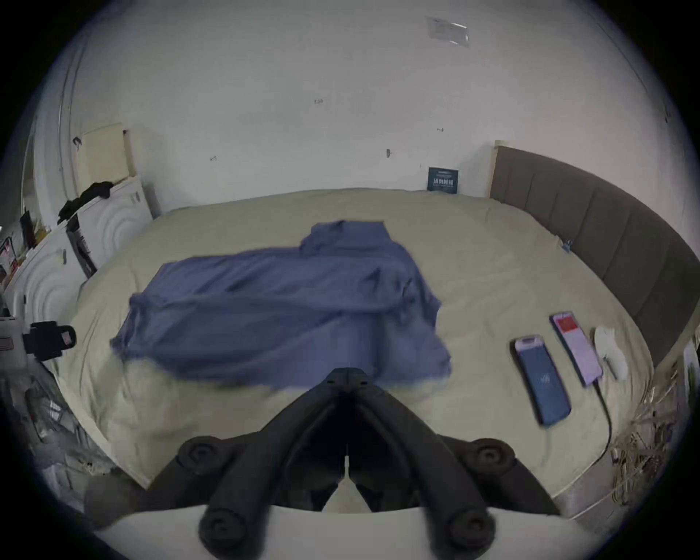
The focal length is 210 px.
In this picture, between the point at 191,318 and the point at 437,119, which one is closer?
the point at 191,318

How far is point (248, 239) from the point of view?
1.742ft

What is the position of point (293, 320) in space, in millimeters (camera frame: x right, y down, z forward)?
(-83, 59, 294)

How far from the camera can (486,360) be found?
0.774 feet

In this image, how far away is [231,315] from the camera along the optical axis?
294 mm

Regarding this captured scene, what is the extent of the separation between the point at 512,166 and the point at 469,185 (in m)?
0.312

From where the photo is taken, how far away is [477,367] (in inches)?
9.04

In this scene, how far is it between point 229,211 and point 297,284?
692 mm

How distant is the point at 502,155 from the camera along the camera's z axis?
731 millimetres

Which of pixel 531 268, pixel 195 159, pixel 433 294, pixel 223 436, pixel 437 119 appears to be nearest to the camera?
pixel 223 436

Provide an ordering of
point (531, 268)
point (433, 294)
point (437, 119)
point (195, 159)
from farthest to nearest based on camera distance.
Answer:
point (195, 159) > point (437, 119) > point (531, 268) > point (433, 294)

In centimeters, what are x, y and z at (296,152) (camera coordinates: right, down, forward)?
(-27.4, -65.0, 90.3)

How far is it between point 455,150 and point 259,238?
104.3cm

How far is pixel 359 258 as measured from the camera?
0.405 m

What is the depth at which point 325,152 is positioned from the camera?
0.909m

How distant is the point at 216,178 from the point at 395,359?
1.310 meters

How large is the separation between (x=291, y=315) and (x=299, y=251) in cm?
18.3

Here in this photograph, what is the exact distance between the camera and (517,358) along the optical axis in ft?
0.749

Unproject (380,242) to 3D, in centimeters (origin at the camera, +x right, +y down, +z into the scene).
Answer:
(6.6, -8.3, 44.5)

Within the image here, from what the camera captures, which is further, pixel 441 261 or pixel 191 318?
pixel 441 261

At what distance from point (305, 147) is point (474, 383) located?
111.5 cm

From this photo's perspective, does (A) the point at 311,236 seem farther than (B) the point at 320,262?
Yes

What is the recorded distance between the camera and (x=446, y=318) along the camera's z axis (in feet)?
0.977
